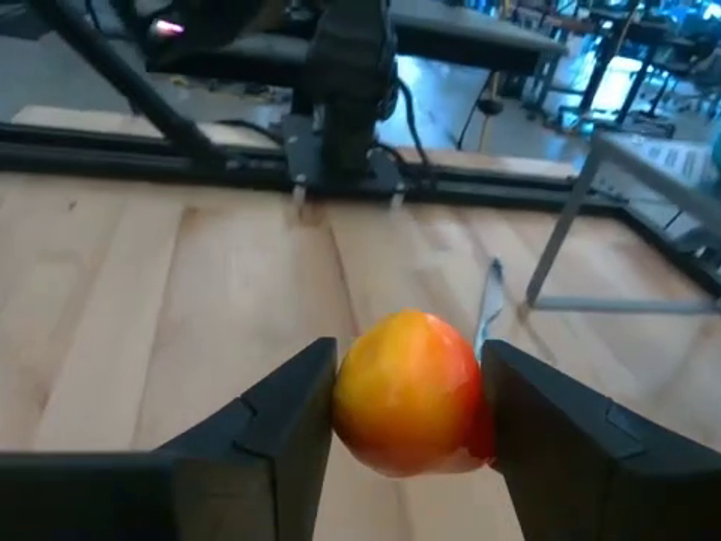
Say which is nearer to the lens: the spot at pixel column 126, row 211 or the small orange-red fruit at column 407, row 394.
The small orange-red fruit at column 407, row 394.

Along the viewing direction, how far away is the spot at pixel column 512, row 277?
17.9 inches.

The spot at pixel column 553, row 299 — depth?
17.0 inches.

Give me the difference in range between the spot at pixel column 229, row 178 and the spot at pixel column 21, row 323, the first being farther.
7.6 inches.

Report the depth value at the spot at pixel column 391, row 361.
3.2 inches.

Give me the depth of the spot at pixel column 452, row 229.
20.2 inches.

